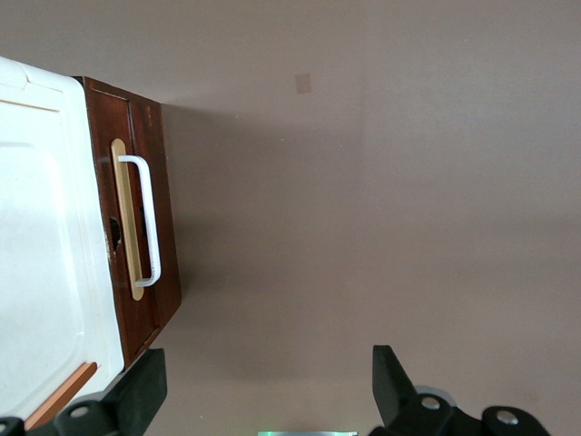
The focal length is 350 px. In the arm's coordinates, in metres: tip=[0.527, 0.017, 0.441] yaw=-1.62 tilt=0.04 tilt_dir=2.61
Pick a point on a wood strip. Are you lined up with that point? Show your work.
Wood strip: at (59, 399)
Going straight down, the gripper lands at: (288, 203)
Offset right in the image ≈ -0.198 m
Offset up in the image ≈ -0.131 m
Image right, in the arm's axes = (cos(yaw), sin(yaw)) = (cos(-1.62), sin(-1.62)) = (-0.049, -0.999)
Image up, in the arm's axes = (-sin(yaw), cos(yaw)) = (0.999, -0.049)
Move = offset right × image right + offset up × image up = -0.198 × (-0.049, -0.999) + (-0.131) × (0.999, -0.049) = (-0.121, 0.204) m
Goal = tip + move = (0.527, 0.017) + (-0.121, 0.204) = (0.406, 0.221) m
Length of the move = √((-0.121)² + 0.204²) = 0.237 m
Lined up (within 0.02 m)? 0.237 ≥ 0.02, so no
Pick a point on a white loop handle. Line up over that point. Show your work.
White loop handle: at (142, 163)
Going straight down, the gripper lands at: (288, 203)
Offset right in the image ≈ -0.173 m
Offset up in the image ≈ 0.071 m
Image right, in the arm's axes = (cos(yaw), sin(yaw)) = (cos(-1.62), sin(-1.62)) = (-0.049, -0.999)
Image up, in the arm's axes = (-sin(yaw), cos(yaw)) = (0.999, -0.049)
Move = offset right × image right + offset up × image up = -0.173 × (-0.049, -0.999) + 0.071 × (0.999, -0.049) = (0.079, 0.169) m
Goal = tip + move = (0.527, 0.017) + (0.079, 0.169) = (0.606, 0.186) m
Length of the move = √(0.079² + 0.169²) = 0.187 m
Lined up already (within 0.02 m)? 0.187 ≥ 0.02, so no
